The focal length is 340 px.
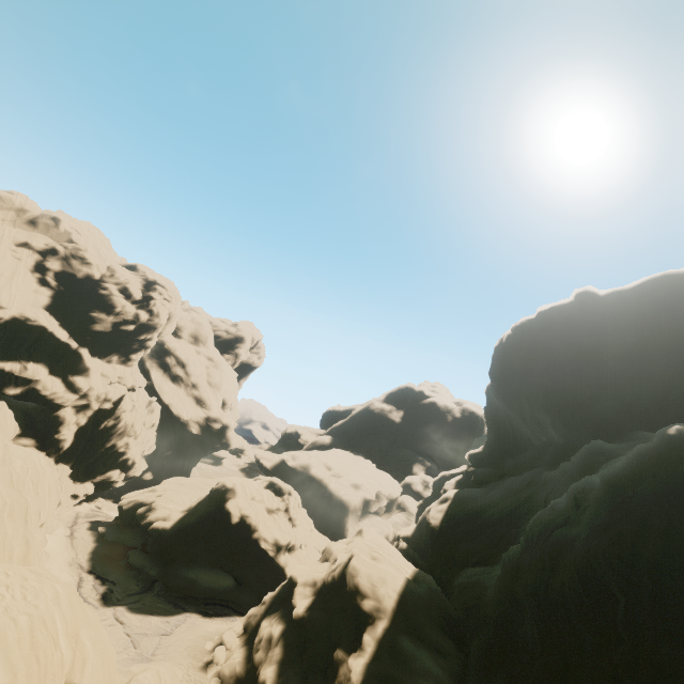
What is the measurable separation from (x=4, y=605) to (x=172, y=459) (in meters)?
65.6

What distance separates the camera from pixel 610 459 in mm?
27188

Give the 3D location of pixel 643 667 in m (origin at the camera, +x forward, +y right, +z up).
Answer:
(14.90, 13.15, -14.18)

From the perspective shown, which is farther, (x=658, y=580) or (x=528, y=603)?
(x=528, y=603)

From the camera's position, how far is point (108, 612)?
1177 inches

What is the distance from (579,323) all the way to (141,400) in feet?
215

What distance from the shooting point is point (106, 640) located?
13922mm

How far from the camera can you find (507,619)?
75.3 ft

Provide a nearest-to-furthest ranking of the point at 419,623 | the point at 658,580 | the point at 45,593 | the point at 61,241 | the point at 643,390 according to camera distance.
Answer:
the point at 45,593 < the point at 658,580 < the point at 419,623 < the point at 643,390 < the point at 61,241

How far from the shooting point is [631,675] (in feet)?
49.4

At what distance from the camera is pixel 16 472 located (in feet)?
82.5

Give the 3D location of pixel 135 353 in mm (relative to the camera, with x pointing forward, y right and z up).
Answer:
(58562, -35412, -1922)

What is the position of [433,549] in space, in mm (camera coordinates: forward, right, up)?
(37906, 10128, -23040)

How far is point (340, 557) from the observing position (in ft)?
106

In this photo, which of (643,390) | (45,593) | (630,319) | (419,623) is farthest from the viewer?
(630,319)

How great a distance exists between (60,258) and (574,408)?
2904 inches

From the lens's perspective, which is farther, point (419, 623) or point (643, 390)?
point (643, 390)

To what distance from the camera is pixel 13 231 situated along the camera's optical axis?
50.0 meters

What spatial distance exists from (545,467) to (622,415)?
31.2 ft

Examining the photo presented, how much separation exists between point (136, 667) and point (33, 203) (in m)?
64.1

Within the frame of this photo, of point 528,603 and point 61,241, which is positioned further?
point 61,241

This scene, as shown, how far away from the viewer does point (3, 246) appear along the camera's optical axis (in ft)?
157

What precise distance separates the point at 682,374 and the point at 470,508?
945 inches
